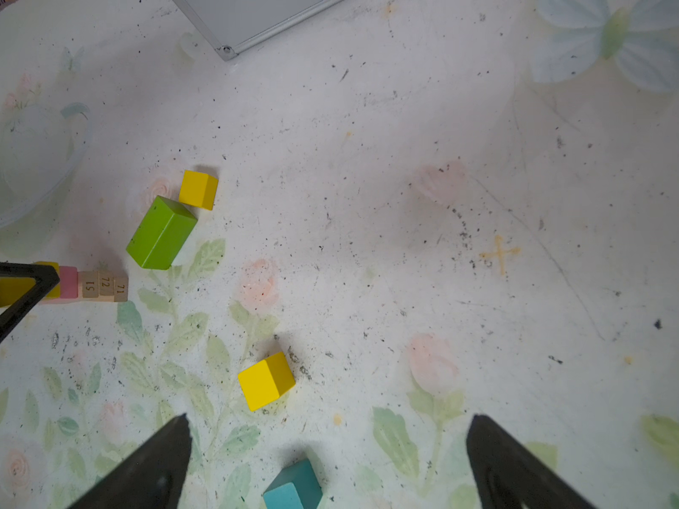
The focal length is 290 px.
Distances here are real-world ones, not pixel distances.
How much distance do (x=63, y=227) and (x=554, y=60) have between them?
1.698 feet

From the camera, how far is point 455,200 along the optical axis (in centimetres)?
22.2

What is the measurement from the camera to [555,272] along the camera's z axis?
0.653 feet

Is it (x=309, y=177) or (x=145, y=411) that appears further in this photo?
(x=145, y=411)

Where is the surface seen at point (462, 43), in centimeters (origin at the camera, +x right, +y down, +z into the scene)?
(9.4, -15.3, 23.2)

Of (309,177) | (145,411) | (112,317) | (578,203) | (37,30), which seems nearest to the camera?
(578,203)

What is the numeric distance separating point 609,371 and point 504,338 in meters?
0.061

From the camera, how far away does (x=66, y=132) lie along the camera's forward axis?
0.356m

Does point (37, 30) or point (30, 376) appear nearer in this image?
point (30, 376)

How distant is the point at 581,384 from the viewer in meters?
0.188

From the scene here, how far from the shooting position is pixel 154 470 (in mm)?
69

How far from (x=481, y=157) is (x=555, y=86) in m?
0.064

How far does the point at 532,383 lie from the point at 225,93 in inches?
13.98

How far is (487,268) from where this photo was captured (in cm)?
21.0

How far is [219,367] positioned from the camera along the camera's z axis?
26.3 cm

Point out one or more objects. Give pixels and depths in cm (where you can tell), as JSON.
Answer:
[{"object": "teal cube", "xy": [294, 487], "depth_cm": 20.2}, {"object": "clear plastic lid", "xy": [26, 176]}]

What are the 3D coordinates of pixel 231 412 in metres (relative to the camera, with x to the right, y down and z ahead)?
(-0.101, 0.138, 0.255)

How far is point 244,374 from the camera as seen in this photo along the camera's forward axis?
0.728 ft
